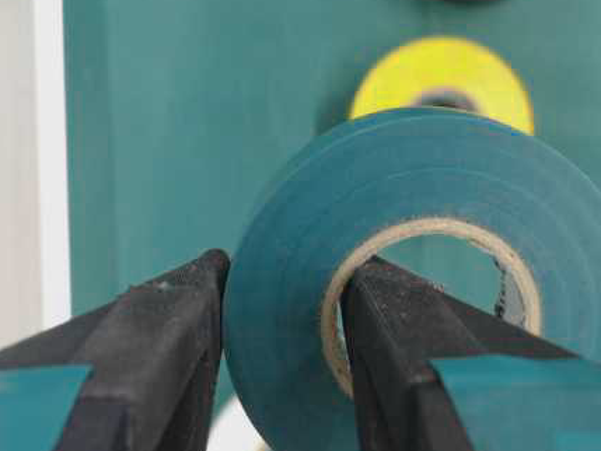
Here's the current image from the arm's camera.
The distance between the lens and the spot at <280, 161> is 15.2 in.
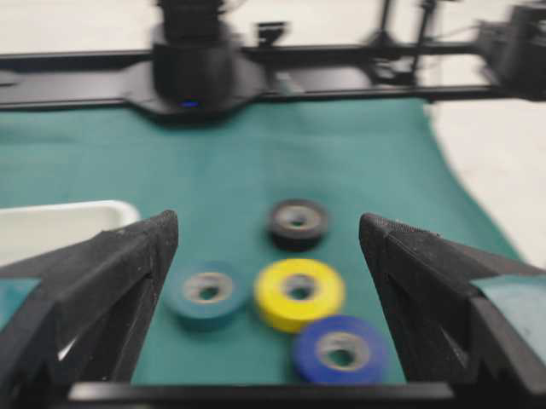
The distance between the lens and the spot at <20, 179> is 25.6 in.
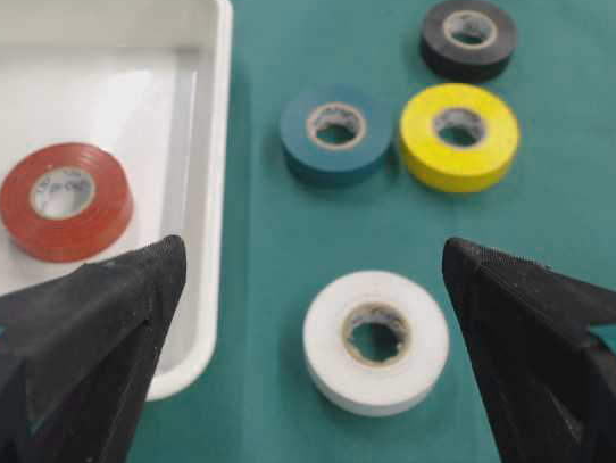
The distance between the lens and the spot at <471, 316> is 5.9 in.
